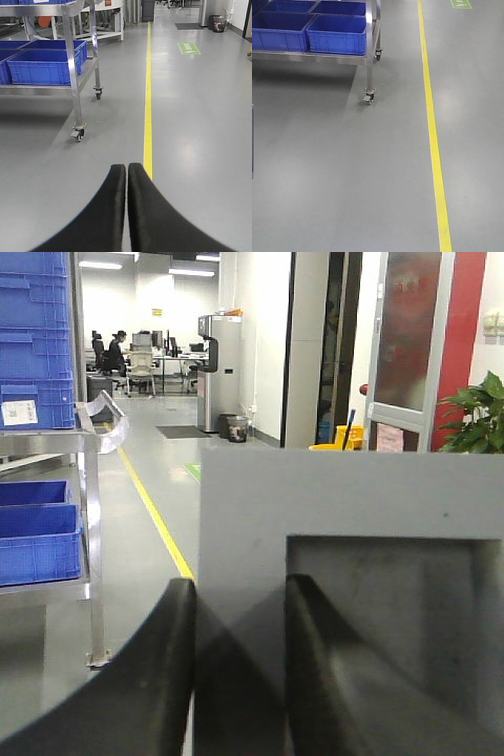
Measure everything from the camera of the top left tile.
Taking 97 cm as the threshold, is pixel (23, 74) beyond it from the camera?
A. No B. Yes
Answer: B
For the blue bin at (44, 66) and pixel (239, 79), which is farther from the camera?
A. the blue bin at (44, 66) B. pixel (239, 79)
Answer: B
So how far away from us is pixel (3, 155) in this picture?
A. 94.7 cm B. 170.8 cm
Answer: B
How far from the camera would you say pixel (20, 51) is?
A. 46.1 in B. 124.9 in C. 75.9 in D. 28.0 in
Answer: C
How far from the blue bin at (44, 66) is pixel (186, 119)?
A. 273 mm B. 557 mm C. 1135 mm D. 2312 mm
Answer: C
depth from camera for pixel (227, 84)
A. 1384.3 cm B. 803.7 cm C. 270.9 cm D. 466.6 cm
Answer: C
